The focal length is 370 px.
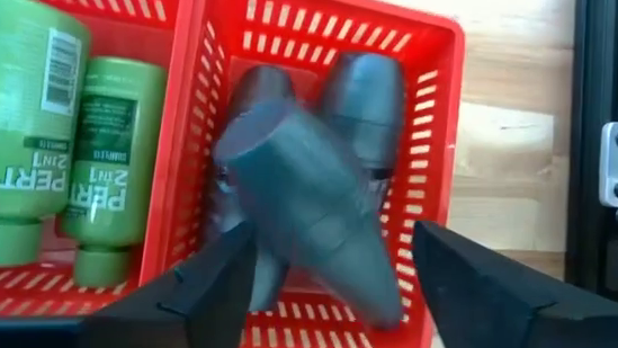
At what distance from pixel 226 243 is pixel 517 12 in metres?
0.244

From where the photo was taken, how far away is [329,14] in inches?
6.27

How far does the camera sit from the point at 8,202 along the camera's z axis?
130mm

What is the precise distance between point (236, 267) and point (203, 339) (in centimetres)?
2.1

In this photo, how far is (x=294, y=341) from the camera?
6.00 inches

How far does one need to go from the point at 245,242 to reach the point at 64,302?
0.105m

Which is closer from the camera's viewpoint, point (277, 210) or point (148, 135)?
point (277, 210)

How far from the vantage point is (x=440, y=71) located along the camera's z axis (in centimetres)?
16.6

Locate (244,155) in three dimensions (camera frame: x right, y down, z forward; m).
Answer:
(-0.020, -0.005, 0.112)

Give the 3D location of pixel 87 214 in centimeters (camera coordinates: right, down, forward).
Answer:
(-9.3, 1.7, 15.1)

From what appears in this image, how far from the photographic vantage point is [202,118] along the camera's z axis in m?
0.154

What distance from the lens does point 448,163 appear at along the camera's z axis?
15.6cm

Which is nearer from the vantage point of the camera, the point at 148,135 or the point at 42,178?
the point at 42,178

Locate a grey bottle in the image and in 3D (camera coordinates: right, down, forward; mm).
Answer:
(310, 214), at (0, 13, 118)

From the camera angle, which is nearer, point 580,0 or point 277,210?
point 277,210

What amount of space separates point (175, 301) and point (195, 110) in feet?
0.319

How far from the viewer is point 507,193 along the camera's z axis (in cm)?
22.9

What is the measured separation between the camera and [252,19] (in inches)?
6.54
